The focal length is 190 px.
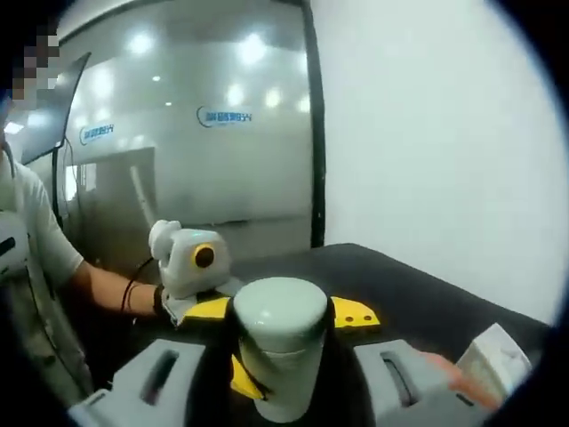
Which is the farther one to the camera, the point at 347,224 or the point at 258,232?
the point at 258,232

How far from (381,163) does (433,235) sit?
11.11 inches

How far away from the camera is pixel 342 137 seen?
70.1 cm

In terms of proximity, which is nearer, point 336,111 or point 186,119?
point 186,119

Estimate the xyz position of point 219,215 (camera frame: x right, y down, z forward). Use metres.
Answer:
(-0.268, 0.012, 0.754)

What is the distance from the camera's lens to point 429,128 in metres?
0.345

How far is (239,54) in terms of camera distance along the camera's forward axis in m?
0.637

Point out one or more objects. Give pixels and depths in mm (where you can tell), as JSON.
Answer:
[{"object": "white box", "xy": [494, 357]}, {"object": "lid", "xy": [279, 310], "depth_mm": 93}]

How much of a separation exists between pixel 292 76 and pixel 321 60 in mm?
204

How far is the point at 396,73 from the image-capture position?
0.383m

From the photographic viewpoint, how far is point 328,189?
83.7 cm

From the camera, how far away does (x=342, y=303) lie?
9.4 centimetres

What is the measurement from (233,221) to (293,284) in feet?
2.288

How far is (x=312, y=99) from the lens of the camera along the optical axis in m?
0.791

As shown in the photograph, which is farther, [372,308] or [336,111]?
[336,111]

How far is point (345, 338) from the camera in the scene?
0.207 ft

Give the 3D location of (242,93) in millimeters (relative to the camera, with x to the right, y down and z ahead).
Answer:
(-179, -521, 687)

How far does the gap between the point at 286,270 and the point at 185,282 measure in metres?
0.352
